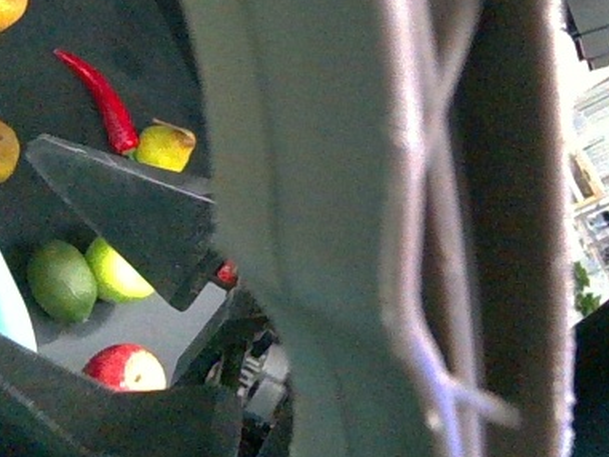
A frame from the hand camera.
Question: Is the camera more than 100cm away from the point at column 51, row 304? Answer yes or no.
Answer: no

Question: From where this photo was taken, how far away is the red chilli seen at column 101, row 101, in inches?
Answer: 28.3in

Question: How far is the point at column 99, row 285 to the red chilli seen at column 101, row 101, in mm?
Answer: 237mm

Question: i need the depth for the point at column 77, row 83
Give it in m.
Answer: 0.716m

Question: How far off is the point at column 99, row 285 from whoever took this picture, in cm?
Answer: 59.2cm

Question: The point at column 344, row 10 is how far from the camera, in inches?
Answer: 1.7in

